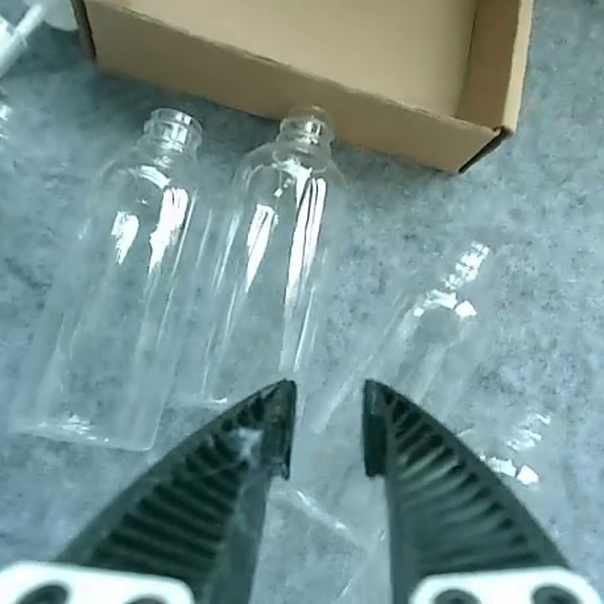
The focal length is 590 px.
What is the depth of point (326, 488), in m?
0.210
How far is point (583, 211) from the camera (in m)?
0.261
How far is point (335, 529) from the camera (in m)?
0.209
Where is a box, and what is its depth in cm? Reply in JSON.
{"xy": [306, 37], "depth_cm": 24.3}
